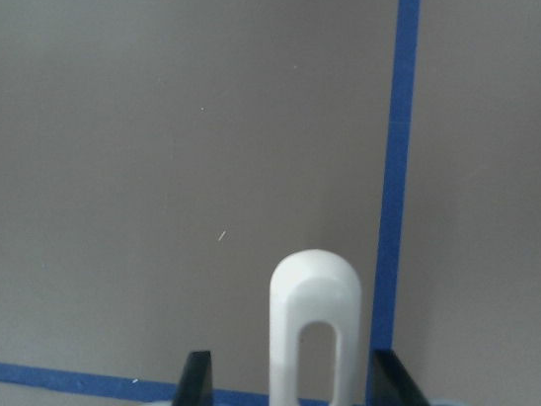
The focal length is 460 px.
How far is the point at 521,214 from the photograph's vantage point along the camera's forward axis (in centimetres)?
21.0

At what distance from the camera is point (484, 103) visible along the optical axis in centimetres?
21.3

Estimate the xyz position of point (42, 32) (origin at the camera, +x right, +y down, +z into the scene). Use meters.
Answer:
(-0.109, -0.082, 0.216)

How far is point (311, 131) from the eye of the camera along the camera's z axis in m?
0.213

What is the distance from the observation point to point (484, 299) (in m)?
0.209

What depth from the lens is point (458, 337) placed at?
208mm

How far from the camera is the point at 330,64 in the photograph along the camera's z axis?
0.703 ft

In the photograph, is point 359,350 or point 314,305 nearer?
point 314,305

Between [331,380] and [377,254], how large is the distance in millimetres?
61

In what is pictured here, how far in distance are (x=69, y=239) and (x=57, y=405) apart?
77 mm

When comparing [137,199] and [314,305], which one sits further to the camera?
[137,199]

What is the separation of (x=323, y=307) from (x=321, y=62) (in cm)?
11.1

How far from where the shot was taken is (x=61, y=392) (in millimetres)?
208

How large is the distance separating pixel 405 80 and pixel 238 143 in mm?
82

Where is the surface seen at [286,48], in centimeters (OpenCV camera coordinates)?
(0.8, -7.2, 21.5)

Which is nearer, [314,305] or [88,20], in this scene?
[314,305]

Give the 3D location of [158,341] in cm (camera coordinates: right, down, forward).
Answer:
(-5.2, 6.4, 20.8)

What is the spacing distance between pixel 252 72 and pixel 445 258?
12.3 centimetres

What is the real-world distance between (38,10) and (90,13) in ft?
0.083

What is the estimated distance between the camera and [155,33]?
216 millimetres

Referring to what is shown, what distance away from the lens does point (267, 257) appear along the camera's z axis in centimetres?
21.0
